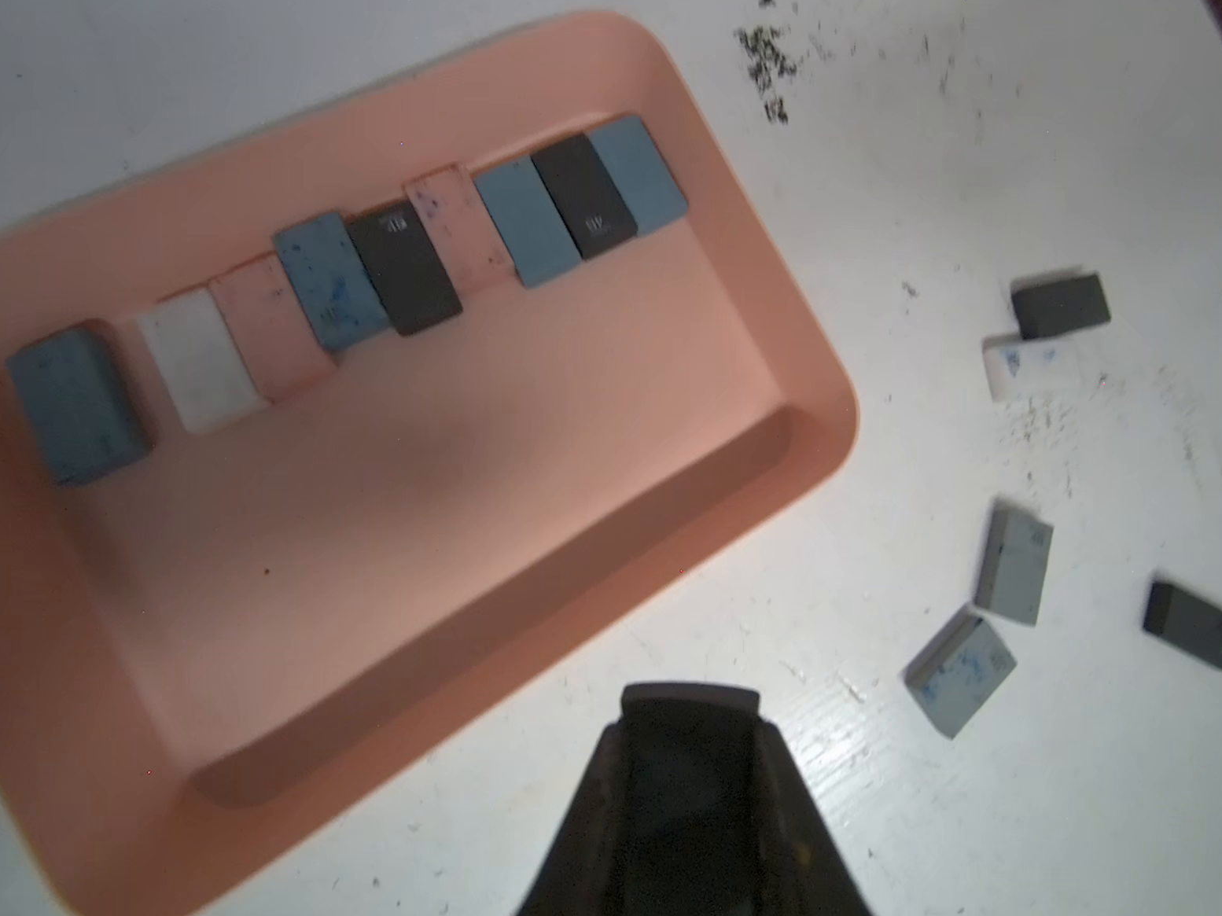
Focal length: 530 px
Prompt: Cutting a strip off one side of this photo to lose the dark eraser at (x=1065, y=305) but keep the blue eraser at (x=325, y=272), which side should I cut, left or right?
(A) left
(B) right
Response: B

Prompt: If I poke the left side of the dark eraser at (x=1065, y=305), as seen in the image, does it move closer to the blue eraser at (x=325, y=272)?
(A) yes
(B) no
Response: B

